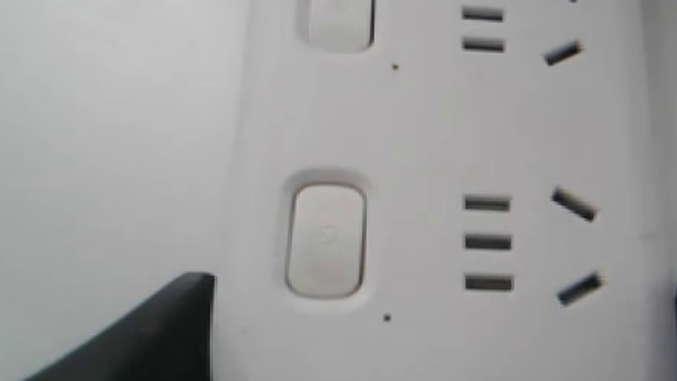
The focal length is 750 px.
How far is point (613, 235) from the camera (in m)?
0.114
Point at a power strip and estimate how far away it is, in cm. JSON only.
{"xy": [446, 297], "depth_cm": 10.7}
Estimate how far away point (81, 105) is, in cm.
14.5
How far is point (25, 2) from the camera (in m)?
0.152
